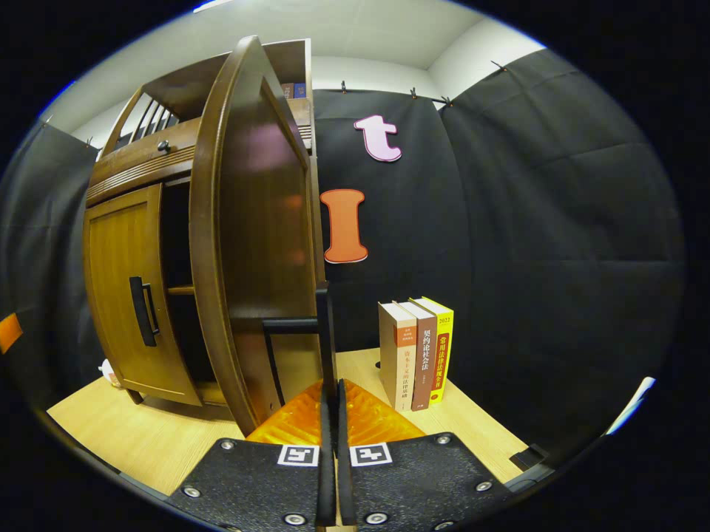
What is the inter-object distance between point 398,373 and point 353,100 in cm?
138.3

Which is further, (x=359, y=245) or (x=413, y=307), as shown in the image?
(x=359, y=245)

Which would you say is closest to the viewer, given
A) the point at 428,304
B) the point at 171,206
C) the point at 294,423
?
the point at 294,423

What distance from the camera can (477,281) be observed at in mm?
1017

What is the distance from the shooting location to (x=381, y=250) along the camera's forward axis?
3.291ft

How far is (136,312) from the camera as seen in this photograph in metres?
0.285

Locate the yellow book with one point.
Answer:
[440,347]

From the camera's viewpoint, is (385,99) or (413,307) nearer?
(413,307)

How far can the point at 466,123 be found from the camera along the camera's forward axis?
0.946 meters

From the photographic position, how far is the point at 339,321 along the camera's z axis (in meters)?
0.992

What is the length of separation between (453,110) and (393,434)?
154.8 centimetres

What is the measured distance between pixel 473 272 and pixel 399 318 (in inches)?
29.03

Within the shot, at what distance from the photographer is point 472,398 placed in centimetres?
93.9

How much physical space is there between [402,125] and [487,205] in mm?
622

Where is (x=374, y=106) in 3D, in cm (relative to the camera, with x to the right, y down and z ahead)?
(13.4, -97.2, 99.8)

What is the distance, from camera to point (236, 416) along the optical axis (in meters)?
0.103

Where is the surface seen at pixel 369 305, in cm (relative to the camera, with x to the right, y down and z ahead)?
(6.4, 19.3, 100.6)

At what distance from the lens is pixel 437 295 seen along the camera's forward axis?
40.74 inches
